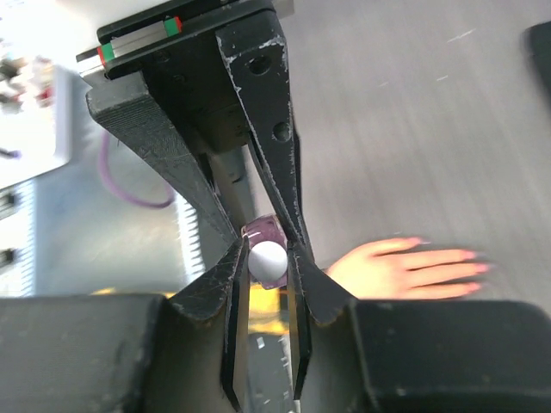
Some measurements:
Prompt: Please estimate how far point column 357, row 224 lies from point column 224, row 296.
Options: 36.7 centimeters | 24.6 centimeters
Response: 36.7 centimeters

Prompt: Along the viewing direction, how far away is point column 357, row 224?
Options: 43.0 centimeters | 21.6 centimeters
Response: 43.0 centimeters

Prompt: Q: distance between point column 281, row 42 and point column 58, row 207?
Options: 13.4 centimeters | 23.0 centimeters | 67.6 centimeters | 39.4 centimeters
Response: 67.6 centimeters

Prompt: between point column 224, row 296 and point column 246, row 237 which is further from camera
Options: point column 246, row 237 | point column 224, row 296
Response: point column 246, row 237

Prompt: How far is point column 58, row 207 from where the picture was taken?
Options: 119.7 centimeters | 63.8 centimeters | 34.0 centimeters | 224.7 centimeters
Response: 63.8 centimeters

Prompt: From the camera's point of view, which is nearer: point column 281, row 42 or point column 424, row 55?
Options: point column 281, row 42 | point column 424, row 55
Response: point column 281, row 42

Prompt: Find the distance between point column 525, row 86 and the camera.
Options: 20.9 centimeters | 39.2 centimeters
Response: 39.2 centimeters

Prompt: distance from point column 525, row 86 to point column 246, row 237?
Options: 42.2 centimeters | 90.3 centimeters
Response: 42.2 centimeters

